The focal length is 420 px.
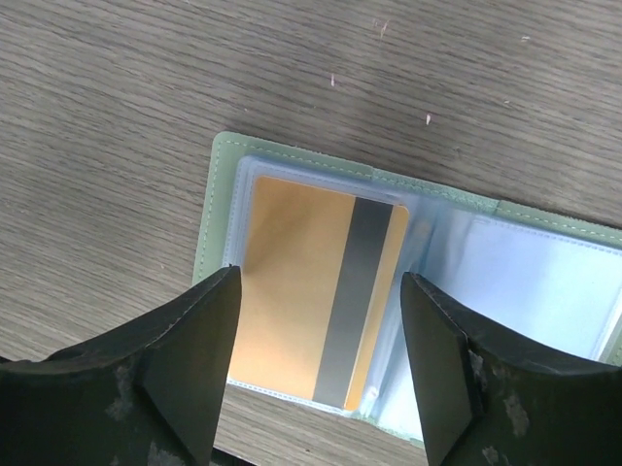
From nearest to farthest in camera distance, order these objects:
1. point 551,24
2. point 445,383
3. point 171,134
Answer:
1. point 445,383
2. point 551,24
3. point 171,134

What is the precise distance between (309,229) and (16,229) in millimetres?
136

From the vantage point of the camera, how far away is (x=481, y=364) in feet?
0.24

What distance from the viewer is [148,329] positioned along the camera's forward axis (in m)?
0.09

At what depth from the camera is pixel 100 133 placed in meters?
0.17

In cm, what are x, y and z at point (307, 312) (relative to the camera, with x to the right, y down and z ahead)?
(-0.1, 3.0, 15.9)

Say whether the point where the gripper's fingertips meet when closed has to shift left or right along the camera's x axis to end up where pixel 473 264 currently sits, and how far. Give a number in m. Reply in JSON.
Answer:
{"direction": "right", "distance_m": 0.054}

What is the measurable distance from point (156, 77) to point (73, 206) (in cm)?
6.8

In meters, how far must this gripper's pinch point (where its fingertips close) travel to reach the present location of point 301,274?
0.009

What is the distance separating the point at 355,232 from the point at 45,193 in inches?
5.27

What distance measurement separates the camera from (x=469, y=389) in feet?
0.26

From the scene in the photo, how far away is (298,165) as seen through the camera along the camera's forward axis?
153mm

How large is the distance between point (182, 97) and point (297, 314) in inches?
3.60

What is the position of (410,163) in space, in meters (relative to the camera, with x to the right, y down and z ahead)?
(0.035, -0.024, 0.144)

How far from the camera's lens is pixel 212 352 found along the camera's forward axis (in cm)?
11.9

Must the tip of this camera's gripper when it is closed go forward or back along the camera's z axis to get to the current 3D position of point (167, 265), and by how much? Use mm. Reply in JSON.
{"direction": "forward", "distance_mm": 28}

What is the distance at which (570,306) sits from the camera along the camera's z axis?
0.453 ft

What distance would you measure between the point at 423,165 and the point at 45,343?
0.637 ft

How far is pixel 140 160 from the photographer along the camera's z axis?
0.17m

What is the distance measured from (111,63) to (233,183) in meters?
0.06

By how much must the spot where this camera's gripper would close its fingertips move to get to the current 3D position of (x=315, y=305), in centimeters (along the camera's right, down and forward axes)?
(0.0, 1.0, 0.9)

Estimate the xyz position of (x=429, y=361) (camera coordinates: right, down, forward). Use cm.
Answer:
(3.1, 3.4, 10.9)

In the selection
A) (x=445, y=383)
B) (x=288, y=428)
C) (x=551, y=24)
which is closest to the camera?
(x=445, y=383)

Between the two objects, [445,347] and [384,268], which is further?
[384,268]

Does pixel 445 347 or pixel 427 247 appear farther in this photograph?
pixel 427 247

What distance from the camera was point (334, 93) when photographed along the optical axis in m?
0.14

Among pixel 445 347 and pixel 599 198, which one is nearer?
pixel 445 347
